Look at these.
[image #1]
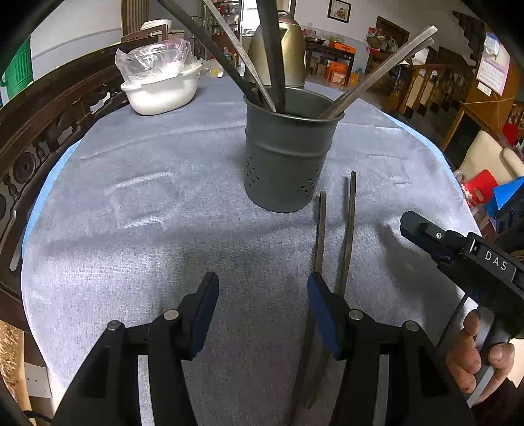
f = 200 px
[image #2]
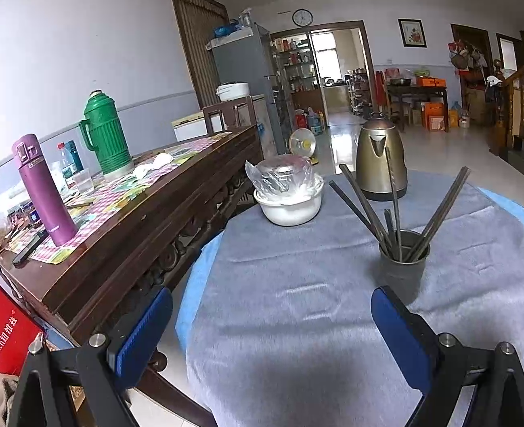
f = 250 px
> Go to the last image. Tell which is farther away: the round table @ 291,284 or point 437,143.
point 437,143
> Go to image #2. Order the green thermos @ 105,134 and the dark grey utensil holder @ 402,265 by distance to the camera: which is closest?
the dark grey utensil holder
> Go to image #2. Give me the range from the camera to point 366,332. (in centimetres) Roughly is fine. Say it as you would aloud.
thirty-one centimetres
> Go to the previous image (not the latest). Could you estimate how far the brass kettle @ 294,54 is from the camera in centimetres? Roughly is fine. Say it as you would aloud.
thirty-two centimetres
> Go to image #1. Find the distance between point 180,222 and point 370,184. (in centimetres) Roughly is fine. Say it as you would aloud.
twenty-four centimetres
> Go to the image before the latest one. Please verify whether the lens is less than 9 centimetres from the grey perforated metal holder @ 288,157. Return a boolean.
false
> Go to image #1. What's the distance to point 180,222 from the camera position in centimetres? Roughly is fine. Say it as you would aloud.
eighteen centimetres
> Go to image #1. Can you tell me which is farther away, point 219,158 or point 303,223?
point 219,158
